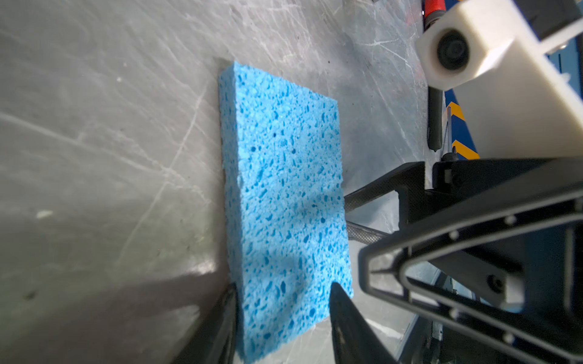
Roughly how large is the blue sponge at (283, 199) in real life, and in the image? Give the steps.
True size ≈ 11.8 cm
Endpoints: (274, 76), (295, 336)
Size in pixels = √((295 − 274)² + (336 − 76)²) = 261 px
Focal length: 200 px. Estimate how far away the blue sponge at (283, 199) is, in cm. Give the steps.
Depth = focal length × true size / size in pixels = 200 × 11.8 / 261 = 9.0 cm
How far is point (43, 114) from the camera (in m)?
0.060
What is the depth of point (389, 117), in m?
0.227
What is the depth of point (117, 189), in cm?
7.1
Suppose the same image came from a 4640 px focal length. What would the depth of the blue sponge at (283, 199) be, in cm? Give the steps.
Depth = focal length × true size / size in pixels = 4640 × 11.8 / 261 = 209.8 cm
